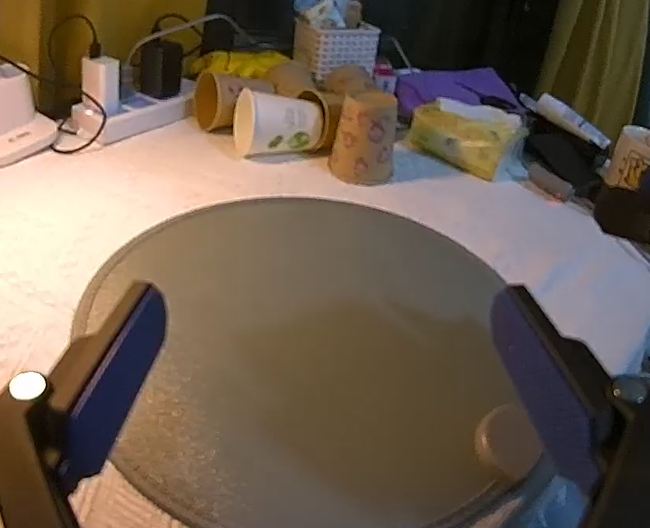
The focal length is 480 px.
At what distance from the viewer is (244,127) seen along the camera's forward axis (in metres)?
0.486

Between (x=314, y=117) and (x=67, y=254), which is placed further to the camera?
(x=314, y=117)

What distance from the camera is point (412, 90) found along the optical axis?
2.135 ft

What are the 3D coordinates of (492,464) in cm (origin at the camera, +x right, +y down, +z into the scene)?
(8.7, 11.2, 23.0)

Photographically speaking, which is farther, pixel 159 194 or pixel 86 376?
pixel 159 194

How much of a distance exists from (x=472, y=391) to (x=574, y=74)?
1084 millimetres

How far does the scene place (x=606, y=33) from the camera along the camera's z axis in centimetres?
94.5

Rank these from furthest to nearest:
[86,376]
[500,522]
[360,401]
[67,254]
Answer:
[67,254] > [360,401] > [500,522] > [86,376]

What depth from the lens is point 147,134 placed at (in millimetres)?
507

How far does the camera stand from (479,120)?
511mm

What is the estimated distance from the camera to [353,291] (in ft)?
1.129

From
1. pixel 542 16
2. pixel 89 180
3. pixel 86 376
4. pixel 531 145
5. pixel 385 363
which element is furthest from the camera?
pixel 542 16

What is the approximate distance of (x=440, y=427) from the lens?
0.255m

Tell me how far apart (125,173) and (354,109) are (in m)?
0.236

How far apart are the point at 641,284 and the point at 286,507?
37.7 cm

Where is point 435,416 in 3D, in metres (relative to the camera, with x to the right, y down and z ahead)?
(0.062, 0.090, 0.261)

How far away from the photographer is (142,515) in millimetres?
190

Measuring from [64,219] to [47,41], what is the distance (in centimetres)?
24.9

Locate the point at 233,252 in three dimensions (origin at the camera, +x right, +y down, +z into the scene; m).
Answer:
(-0.069, -0.008, 0.361)

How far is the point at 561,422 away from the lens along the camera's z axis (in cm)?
8.3

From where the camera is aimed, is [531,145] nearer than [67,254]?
No

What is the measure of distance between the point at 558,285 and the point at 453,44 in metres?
1.050

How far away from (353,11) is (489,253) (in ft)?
1.326
